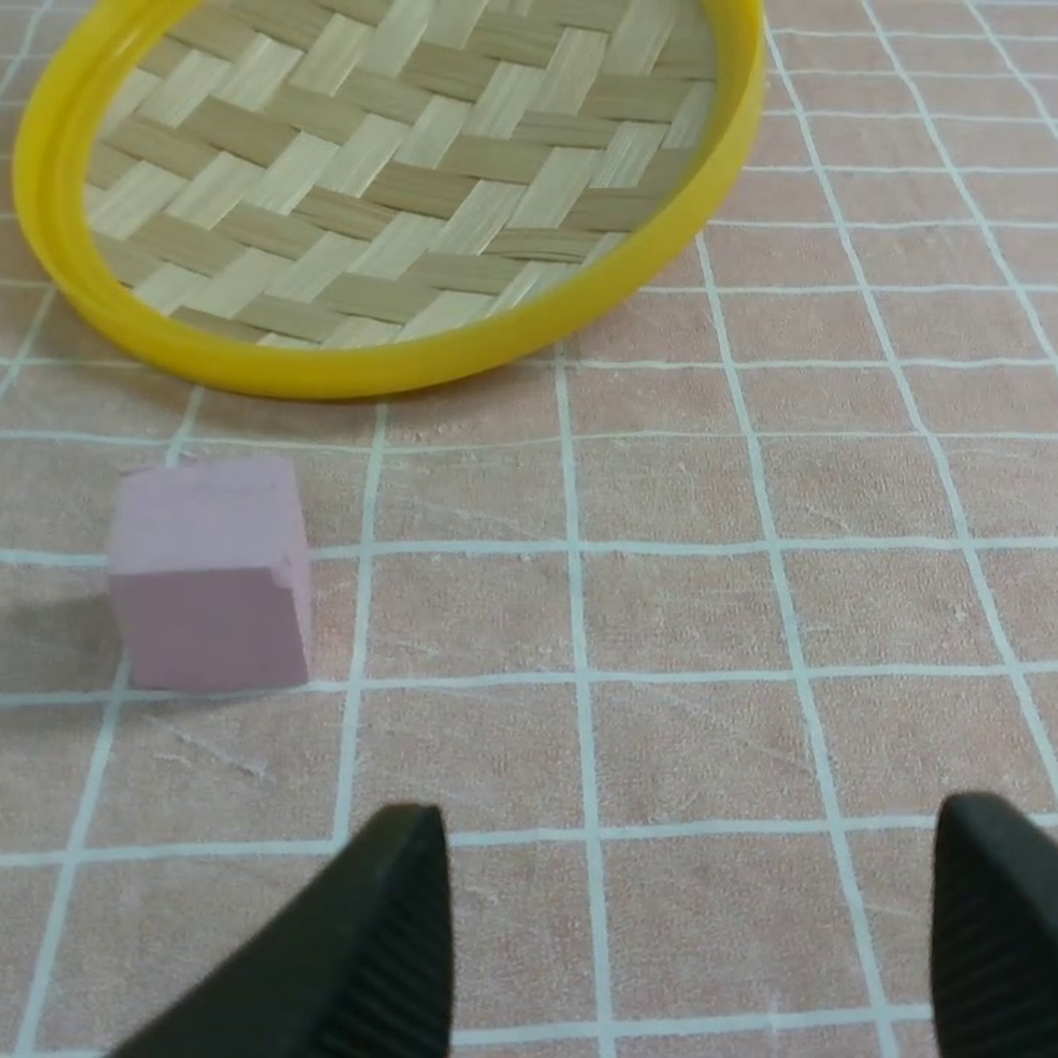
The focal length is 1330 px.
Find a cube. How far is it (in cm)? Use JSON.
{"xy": [210, 573], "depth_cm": 25.5}
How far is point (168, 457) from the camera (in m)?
0.33
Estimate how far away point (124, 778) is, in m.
0.26
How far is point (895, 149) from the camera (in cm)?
47.8
